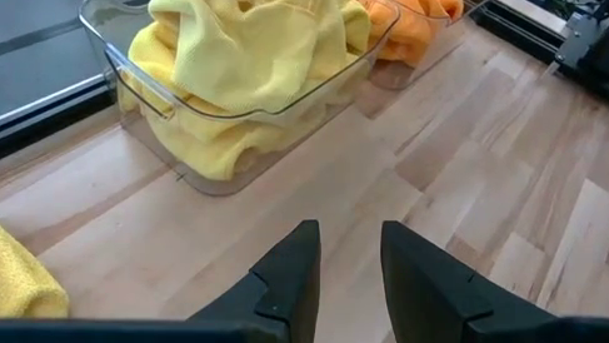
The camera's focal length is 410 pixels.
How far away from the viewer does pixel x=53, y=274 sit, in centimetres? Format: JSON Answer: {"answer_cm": 28.6}
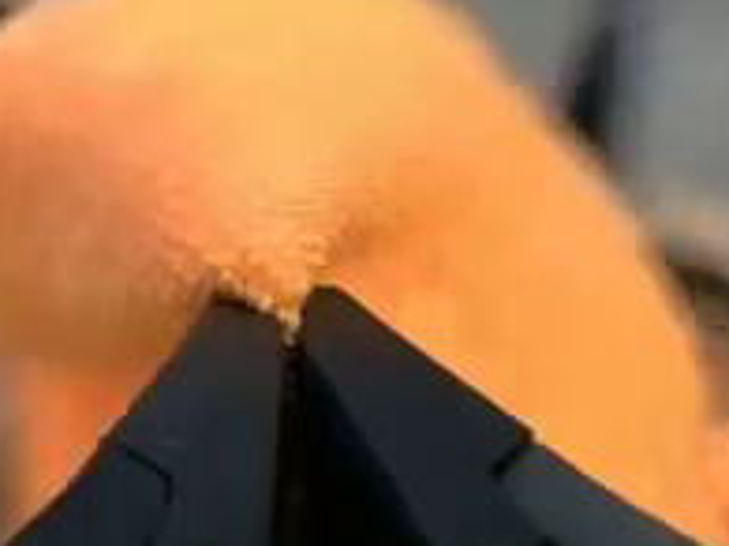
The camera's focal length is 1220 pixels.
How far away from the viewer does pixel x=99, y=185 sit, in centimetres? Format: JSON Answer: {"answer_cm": 11.6}
